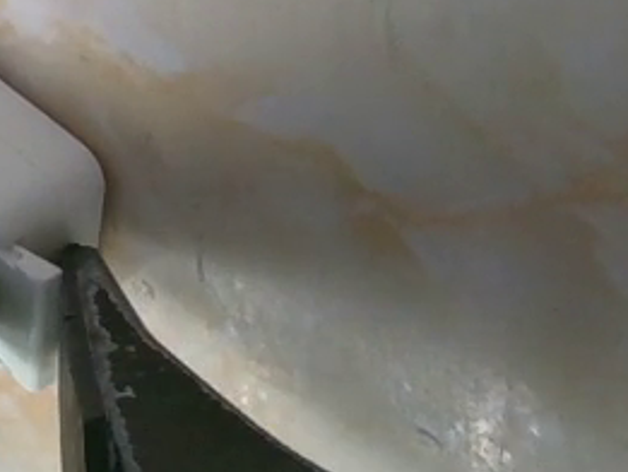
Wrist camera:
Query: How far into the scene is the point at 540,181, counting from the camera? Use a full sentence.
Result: The picture puts the point at 540,181 at a depth of 10 cm.
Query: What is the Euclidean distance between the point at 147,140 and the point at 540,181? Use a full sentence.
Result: The point at 147,140 and the point at 540,181 are 5 cm apart.
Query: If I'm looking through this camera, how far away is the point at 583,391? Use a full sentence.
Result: The estimated depth of the point at 583,391 from the camera is 11 cm.
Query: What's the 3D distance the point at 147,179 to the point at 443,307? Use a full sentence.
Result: The distance from the point at 147,179 to the point at 443,307 is 4 cm.
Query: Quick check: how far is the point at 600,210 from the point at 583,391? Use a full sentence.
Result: The distance separating the point at 600,210 and the point at 583,391 is roughly 2 cm.
